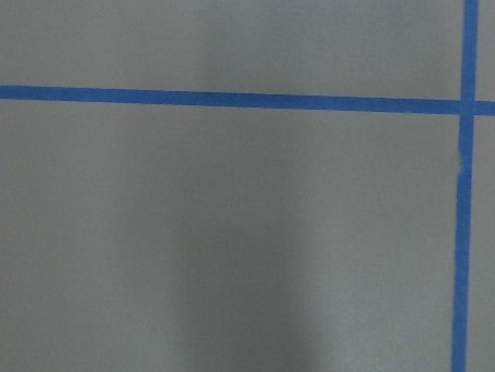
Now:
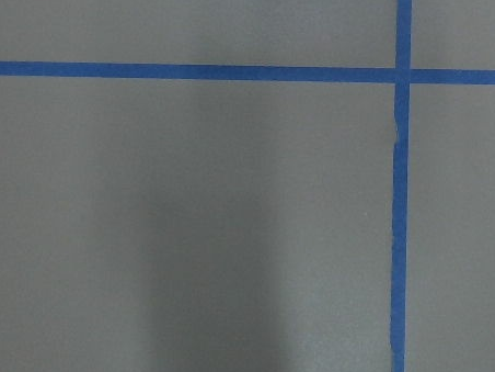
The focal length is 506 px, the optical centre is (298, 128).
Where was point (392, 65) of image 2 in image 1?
[456, 97]
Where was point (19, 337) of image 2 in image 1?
[87, 353]
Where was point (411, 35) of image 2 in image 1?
[476, 68]
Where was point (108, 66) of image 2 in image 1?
[180, 92]
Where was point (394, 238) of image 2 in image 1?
[457, 268]
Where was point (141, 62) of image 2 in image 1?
[211, 88]
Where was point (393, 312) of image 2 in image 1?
[454, 341]
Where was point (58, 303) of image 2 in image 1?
[126, 321]
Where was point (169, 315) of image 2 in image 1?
[233, 337]
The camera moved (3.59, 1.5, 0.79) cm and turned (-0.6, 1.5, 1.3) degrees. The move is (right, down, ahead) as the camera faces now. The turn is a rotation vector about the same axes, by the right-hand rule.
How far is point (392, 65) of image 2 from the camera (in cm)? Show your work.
Same point in image 1: (456, 97)
Lens distortion: small
Without the rotation = (456, 97) rotated by (0.6, -1.5, -1.3) degrees = (441, 89)
Parallax in x = 441 − 392 = 49 px
Pixels from centre = 441 − 298 = 143 px
Depth = (focal length × move right − pixels from centre × move ahead) ÷ parallax = (506 × 3.59 − 143 × 0.79) ÷ 49 = (1816.54 − 112.97) ÷ 49 = 1703.57 ÷ 49 = 34.8 cm
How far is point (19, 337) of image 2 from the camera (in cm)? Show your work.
Same point in image 1: (87, 353)
Lens distortion: small
Without the rotation = (87, 353) rotated by (0.6, -1.5, -1.3) degrees = (77, 354)
Parallax in x = 77 − 19 = 58 px
Pixels from centre = 77 − 298 = -221 px
Depth = (focal length × move right − pixels from centre × move ahead) ÷ parallax = (506 × 3.59 − (-221) × 0.79) ÷ 58 = (1816.54 − (-174.59)) ÷ 58 = 1991.13 ÷ 58 = 34.3 cm
